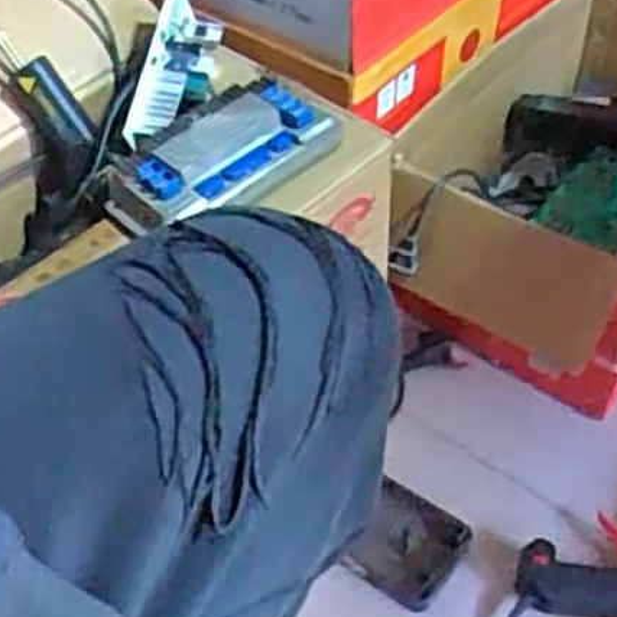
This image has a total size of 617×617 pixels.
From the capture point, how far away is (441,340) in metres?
0.983

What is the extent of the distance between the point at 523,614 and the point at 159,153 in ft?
1.450

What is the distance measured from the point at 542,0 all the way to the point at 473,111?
149mm

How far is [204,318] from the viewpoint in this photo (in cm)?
37.2

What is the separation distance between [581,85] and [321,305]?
834 mm

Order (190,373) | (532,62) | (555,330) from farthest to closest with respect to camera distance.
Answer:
1. (532,62)
2. (555,330)
3. (190,373)

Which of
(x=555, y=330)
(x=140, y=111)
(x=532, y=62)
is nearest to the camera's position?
(x=140, y=111)

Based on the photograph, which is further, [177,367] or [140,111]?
[140,111]

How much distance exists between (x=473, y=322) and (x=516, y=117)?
0.244 meters

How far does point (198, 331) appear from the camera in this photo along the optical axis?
0.370 meters

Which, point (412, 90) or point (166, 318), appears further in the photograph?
point (412, 90)

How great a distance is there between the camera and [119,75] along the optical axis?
0.818 m

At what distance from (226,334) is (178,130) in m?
0.403

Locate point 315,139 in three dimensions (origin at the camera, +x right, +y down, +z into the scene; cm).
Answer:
(0.5, -12.3, 74.8)

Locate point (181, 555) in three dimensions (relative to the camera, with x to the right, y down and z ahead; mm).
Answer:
(-43, 83, 355)

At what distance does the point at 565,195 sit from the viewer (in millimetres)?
1023

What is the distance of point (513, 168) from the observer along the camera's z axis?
1.080m

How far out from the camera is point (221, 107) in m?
0.746

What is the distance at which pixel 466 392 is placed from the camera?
0.968 meters

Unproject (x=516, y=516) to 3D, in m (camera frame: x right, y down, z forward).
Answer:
(0.173, 0.173, 0.909)

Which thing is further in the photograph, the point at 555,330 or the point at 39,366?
the point at 555,330

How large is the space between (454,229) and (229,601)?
21.07 inches

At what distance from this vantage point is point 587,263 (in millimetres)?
829
